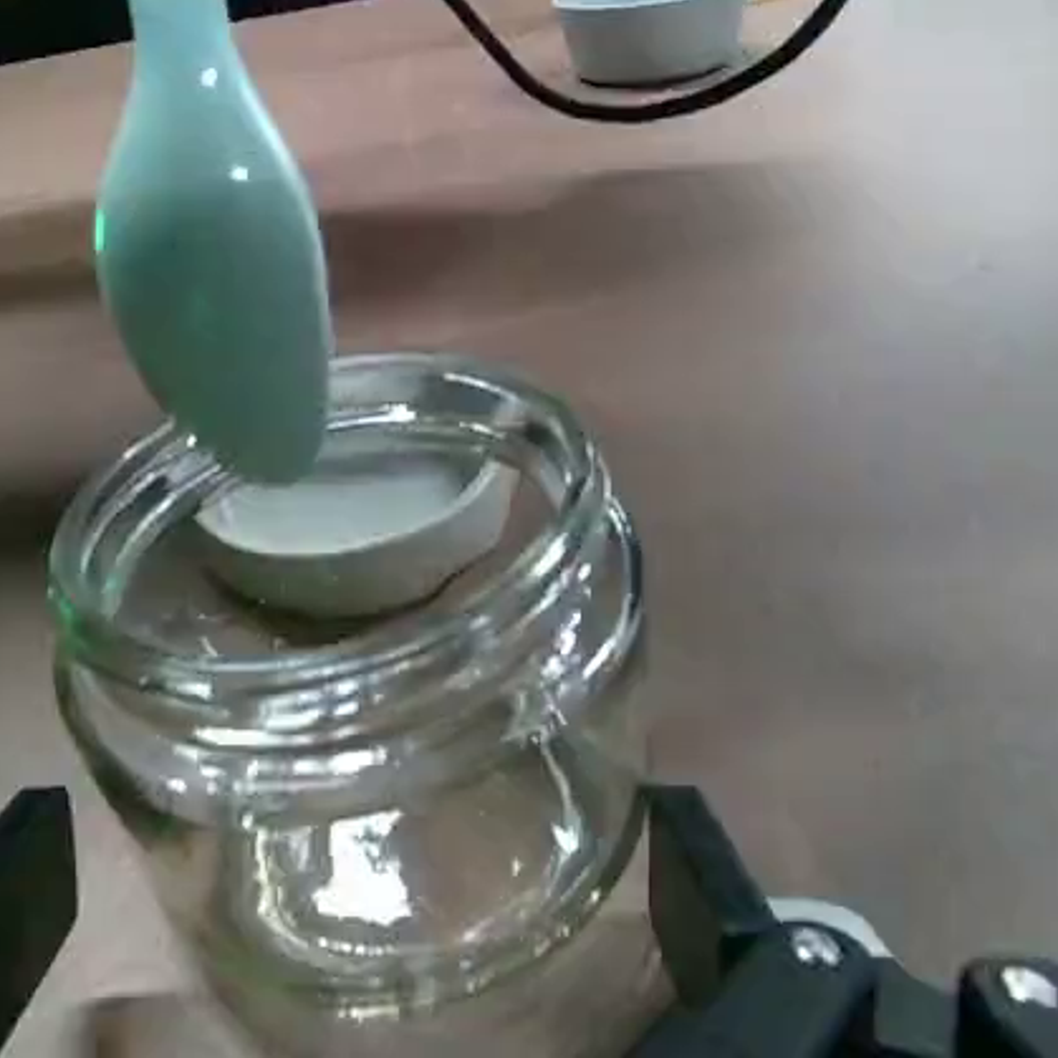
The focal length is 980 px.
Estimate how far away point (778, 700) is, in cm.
17.6
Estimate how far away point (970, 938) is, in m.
0.136
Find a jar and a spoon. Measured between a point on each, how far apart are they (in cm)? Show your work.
Jar: at (369, 857), depth ≈ 13.6 cm
Spoon: at (220, 223), depth ≈ 14.4 cm
Offset in the image plane ≈ 9.3 cm
Depth offset = 14.4 - 13.6 = 0.8 cm
Total distance = √(offset in the image plane² + depth offset²) = √(9.3² + 0.8²) = 9.3 cm
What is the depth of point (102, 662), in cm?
11.5
